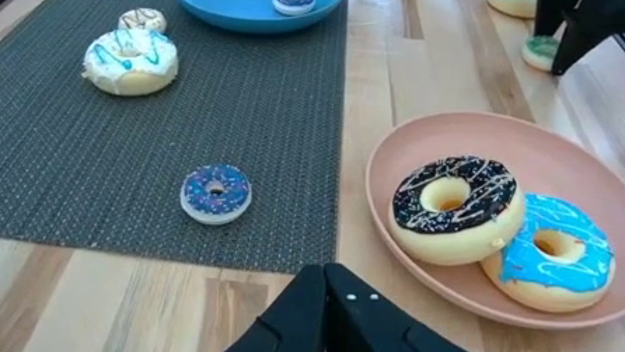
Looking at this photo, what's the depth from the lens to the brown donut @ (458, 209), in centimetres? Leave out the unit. 27.7
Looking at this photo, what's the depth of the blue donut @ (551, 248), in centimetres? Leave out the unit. 29.1
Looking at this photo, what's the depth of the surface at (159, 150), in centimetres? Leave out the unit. 36.1
